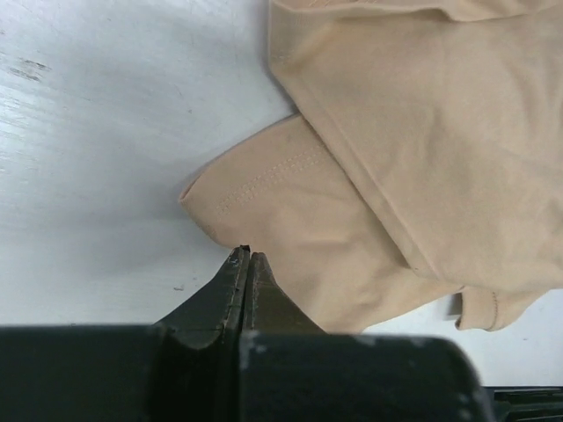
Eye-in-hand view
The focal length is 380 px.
From the viewpoint of this photo, the surface at (544, 194) is 0.18 metres away.
From the viewpoint of this photo, the surface at (318, 167) is 0.17 metres away.
From the viewpoint of this photo, the surface at (517, 310) is 0.27 metres away.
From the viewpoint of this photo, the surface at (547, 141) is 0.18 metres away.
